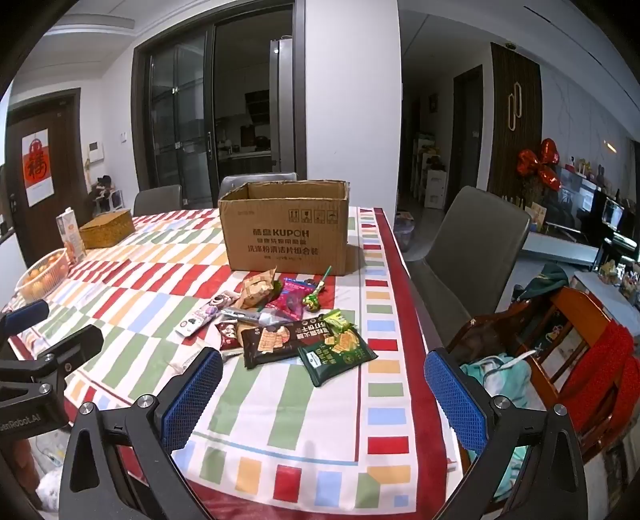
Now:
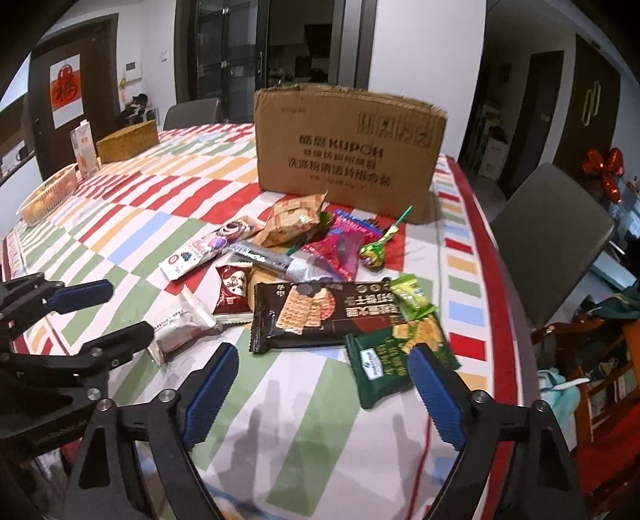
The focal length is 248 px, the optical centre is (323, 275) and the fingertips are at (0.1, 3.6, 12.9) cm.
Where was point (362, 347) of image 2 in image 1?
[307, 351]
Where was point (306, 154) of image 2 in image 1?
[259, 242]
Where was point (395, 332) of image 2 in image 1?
[326, 341]
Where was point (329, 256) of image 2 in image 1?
[283, 308]
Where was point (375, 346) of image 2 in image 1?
[314, 350]
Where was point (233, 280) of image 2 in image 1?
[228, 330]
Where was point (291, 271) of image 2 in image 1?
[261, 320]
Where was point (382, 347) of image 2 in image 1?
[318, 350]
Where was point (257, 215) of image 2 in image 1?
[233, 288]
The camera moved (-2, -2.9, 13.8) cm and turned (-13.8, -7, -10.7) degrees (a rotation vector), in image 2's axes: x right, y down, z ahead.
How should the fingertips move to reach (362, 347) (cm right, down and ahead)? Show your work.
Match in image 1: (307, 351)
Lens distortion: small
Without the rotation = (307, 351) rotated by (13.8, 7, 10.7) degrees = (330, 288)
Parallax in y = 288 - 347 = -59 px
Pixels from centre = 288 - 275 = 13 px
Depth = (focal length * move down - pixels from centre * move ahead) / parallax = (248 * (-2.9) - 13 * 13.8) / (-59) = (-719.2 - 179.4) / (-59) = -898.6 / (-59) = 15.2 cm
Right of the camera: about 2.5 cm
Down from the camera: about 4.6 cm
Offset = (right, down, depth) - fingertips = (2.5, 4.6, 15.2) - (0.1, 3.6, 12.9) = (2.4, 1.0, 2.3) cm
Between the fingers? no
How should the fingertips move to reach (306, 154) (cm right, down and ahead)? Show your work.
Match in image 1: (259, 242)
Lens distortion: too large to triangulate
Depth by eye: about 28.3 cm
Right of the camera: about -2.2 cm
Down from the camera: about -15.1 cm
Offset = (right, down, depth) - fingertips = (-2.2, -15.1, 28.3) - (0.1, 3.6, 12.9) = (-2.3, -18.7, 15.4) cm
Between the fingers? no
